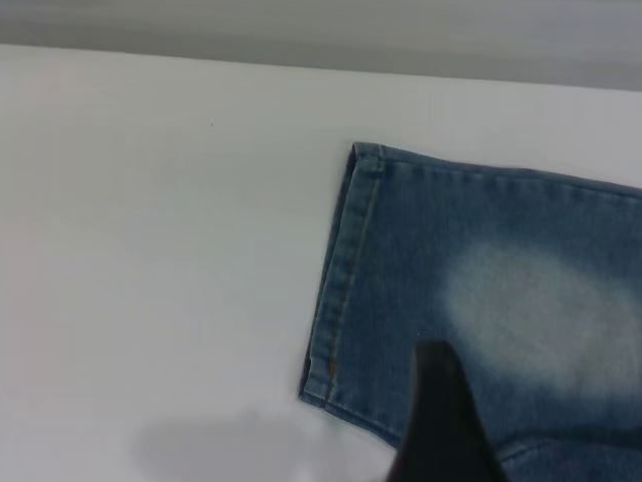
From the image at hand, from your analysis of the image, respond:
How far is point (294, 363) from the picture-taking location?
1.313 feet

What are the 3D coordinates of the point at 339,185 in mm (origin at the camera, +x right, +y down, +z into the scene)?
(14, -40, 453)

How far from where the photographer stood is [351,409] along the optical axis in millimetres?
391

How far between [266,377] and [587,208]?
265 millimetres

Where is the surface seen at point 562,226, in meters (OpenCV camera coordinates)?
(0.176, -0.011, 0.454)

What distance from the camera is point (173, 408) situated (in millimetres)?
382

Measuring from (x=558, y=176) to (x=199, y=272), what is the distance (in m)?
0.274

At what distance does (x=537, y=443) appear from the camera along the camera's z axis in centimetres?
38.7

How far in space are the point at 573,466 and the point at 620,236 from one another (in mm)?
173

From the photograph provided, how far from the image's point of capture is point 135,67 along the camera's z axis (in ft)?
1.544

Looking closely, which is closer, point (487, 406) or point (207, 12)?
point (487, 406)

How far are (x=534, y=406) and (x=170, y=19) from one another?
1.300ft

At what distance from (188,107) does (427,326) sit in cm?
23.5

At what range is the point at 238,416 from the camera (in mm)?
384

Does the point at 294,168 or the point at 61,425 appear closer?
the point at 61,425

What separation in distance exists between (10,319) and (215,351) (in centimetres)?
12.7

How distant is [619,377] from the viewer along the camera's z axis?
16.35 inches

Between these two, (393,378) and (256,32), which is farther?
(256,32)

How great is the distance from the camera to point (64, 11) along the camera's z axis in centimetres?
49.8

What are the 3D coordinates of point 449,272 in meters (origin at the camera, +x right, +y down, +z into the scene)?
(0.089, 0.022, 0.430)

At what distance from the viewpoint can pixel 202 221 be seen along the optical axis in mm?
430
